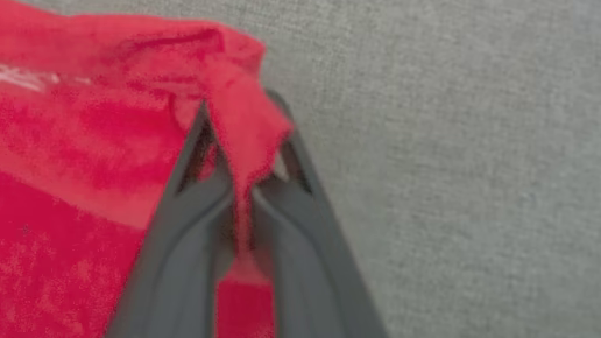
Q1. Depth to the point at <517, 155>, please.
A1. roughly 19.8 centimetres

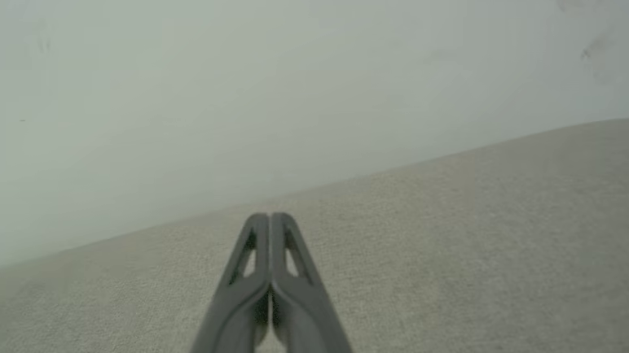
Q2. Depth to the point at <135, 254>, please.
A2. roughly 41.4 centimetres

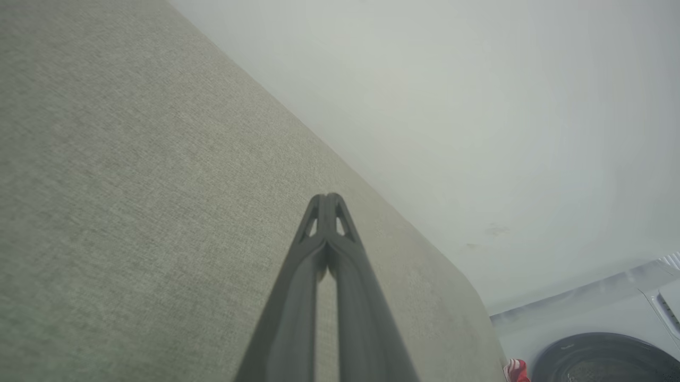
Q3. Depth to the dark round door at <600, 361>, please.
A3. roughly 92.3 centimetres

